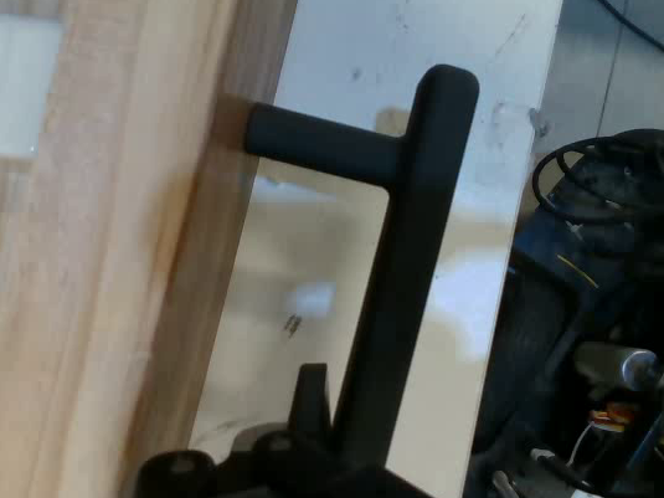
more remote of the point at <607, 81> and the white block at pixel <9, 85> ... The point at <607, 81>
camera depth of the handle at pixel <411, 226> ... 18.0 cm
additional distance the point at <312, 318> beyond the point at <108, 8> ... 11.5 cm
the point at <442, 184> distance to camera ... 18.0 cm
viewer distance to the point at <459, 481> ... 25.8 cm
the point at <520, 101> camera depth ... 25.8 cm
the point at <591, 78> depth value ... 78.8 cm
